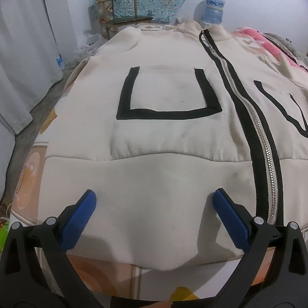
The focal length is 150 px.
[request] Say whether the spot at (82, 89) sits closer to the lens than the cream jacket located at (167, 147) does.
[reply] Nope
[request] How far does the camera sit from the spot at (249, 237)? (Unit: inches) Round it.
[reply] ~2 inches
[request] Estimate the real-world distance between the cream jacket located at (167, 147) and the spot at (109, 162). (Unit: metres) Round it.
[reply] ~0.06 metres
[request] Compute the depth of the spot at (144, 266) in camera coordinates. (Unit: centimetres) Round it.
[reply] ~8 centimetres
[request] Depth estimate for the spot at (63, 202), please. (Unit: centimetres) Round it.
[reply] ~11 centimetres
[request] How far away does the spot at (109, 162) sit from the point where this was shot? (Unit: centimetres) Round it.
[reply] ~13 centimetres
